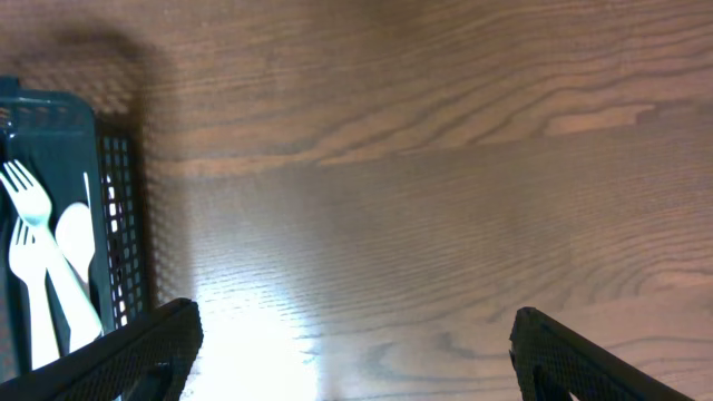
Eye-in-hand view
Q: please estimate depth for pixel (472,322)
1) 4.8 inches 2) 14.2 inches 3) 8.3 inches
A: 2) 14.2 inches
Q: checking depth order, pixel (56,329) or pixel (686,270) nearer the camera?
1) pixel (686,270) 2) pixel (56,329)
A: 2) pixel (56,329)
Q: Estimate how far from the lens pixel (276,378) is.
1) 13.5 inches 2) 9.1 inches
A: 1) 13.5 inches
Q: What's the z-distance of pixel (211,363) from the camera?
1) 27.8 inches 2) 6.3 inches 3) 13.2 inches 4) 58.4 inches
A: 3) 13.2 inches
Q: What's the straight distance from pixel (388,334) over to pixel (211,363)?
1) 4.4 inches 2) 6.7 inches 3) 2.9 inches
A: 2) 6.7 inches
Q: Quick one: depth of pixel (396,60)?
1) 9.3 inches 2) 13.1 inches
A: 2) 13.1 inches
